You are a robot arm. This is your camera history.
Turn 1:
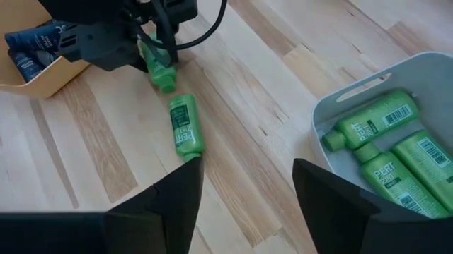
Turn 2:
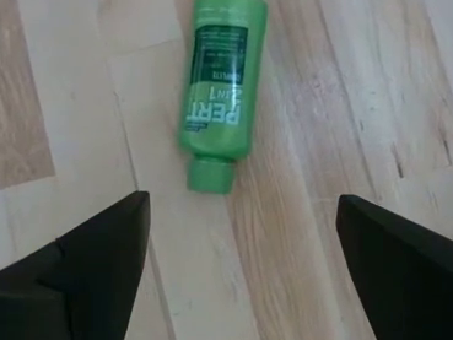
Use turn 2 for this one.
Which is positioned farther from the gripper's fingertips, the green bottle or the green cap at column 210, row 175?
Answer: The green bottle.
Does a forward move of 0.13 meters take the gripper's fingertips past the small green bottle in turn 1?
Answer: No.
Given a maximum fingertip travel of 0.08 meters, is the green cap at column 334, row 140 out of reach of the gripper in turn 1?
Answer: Yes.
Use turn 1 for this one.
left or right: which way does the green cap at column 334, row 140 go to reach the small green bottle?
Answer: Left.
